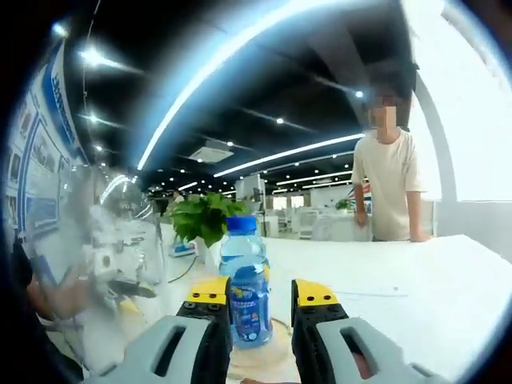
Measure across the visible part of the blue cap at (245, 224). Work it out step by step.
Physical size ≈ 3.6 cm
Edges: (227, 224), (256, 224)
Size in pixels = 256 - 227 = 29 px
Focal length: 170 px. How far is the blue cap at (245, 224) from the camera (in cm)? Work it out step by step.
Distance = focal length × physical size / size in pixels = 170 × 3.6 / 29 = 21.1 cm
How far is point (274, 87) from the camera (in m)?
2.37
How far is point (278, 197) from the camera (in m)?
5.64
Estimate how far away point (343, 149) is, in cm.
432.9
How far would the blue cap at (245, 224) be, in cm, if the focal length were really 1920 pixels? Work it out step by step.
Distance = focal length × physical size / size in pixels = 1920 × 3.6 / 29 = 238.3 cm
